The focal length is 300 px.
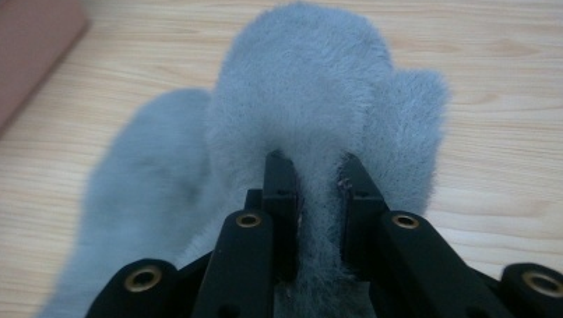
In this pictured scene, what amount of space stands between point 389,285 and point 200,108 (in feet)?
0.74

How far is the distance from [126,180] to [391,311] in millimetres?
217

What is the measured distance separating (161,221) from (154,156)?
53 millimetres

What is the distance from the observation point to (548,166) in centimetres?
21.9

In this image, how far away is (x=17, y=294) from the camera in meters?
0.19

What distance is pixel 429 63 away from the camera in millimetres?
282

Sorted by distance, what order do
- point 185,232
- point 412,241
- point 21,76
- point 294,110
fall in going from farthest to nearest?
point 21,76 → point 185,232 → point 294,110 → point 412,241

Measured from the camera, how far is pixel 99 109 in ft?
0.88

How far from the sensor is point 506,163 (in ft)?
0.73

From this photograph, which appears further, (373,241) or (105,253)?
(105,253)

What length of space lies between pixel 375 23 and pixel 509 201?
212 mm

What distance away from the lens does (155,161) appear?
0.756 feet

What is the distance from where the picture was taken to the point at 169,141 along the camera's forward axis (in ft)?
0.78

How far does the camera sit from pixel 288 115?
0.09 meters

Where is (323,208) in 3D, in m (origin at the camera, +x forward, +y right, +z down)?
(0.089, 0.012, 0.015)

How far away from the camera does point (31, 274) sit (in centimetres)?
19.4

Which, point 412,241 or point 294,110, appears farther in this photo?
point 294,110

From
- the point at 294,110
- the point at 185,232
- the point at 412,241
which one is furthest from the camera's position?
the point at 185,232

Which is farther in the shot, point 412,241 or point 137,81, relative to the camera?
point 137,81

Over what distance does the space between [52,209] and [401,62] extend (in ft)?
1.03

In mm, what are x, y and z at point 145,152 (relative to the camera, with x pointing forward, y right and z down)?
(236, -106, -5)

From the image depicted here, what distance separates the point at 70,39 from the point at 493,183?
0.41m

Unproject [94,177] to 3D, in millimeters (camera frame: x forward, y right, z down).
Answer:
(231, -144, 15)
